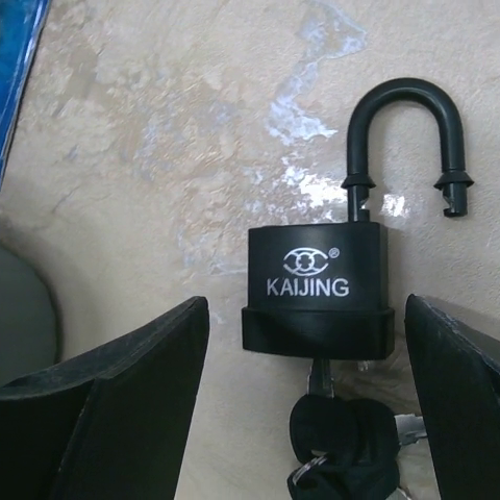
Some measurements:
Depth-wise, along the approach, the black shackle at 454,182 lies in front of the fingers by 3.0 centimetres.
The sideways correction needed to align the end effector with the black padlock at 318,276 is 0.5 centimetres to the right.
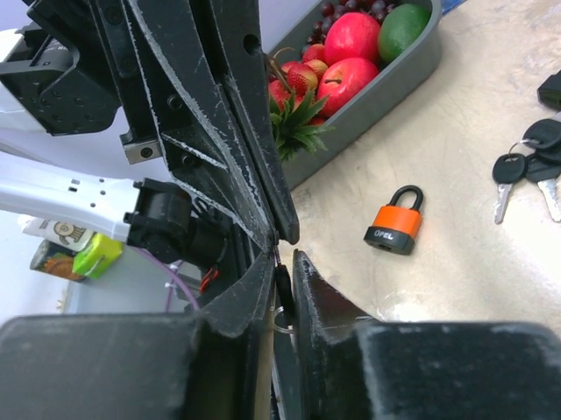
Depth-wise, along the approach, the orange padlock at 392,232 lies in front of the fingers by 11.3 centimetres.
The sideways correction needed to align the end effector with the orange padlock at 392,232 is 9.9 centimetres to the right.
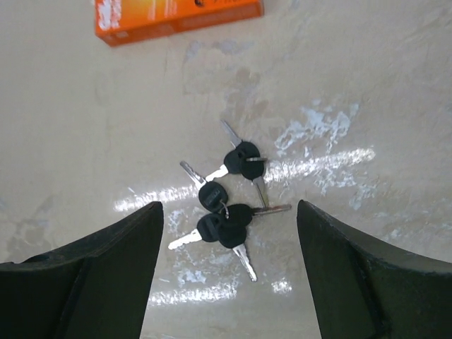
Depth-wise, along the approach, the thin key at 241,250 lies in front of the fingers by 2.9 centimetres.
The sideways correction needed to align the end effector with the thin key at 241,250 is 1.0 centimetres to the right.
